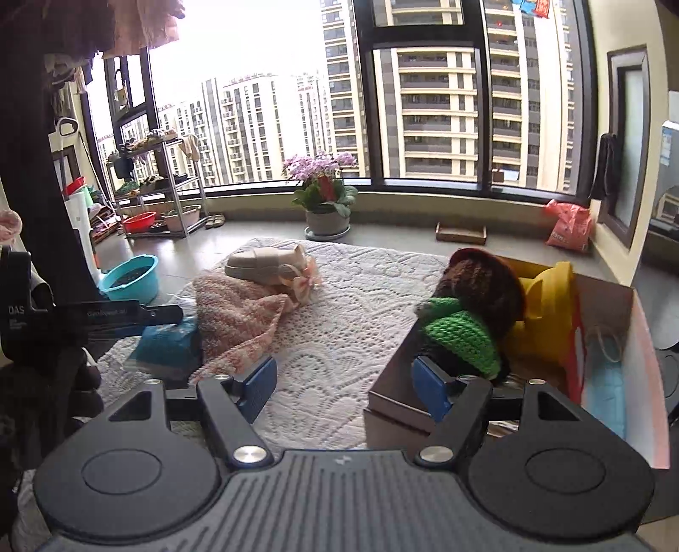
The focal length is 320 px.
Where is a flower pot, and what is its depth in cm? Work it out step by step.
Position in the image: (321, 223)
Edges: (307, 223), (349, 223)
Span in pixels = 349 - 307 = 42 px
Actual span ~ 24.4 cm
Depth = focal length * actual span / span in pixels = 320 * 24.4 / 42 = 185.9 cm
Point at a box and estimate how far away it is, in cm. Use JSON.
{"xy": [397, 420], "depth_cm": 16.9}
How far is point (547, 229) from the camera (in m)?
1.573
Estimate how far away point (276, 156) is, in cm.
213.7
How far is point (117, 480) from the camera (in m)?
0.040
